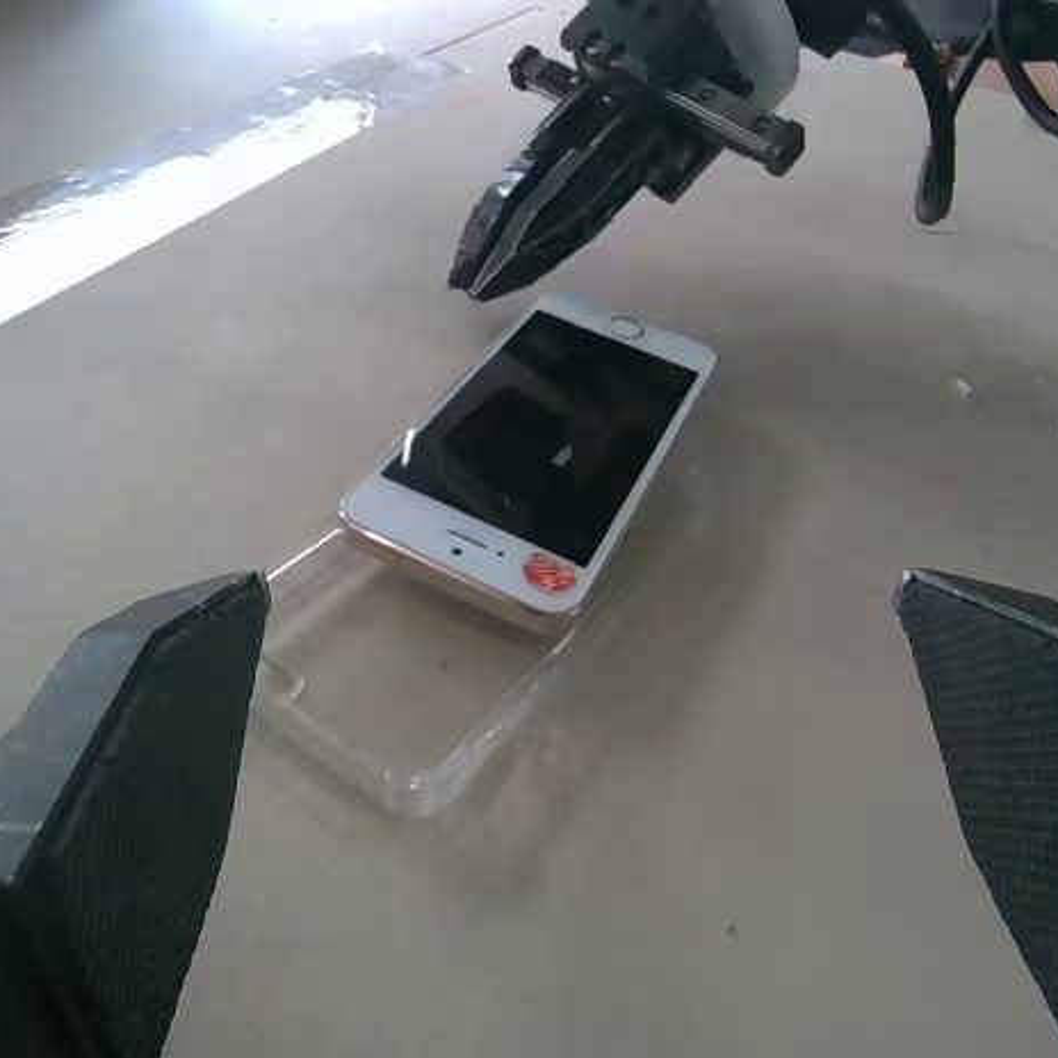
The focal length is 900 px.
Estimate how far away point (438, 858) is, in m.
0.157
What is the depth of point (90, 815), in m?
0.061
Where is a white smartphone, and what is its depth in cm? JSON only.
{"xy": [509, 495], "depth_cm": 20.5}
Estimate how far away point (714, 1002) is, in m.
0.144
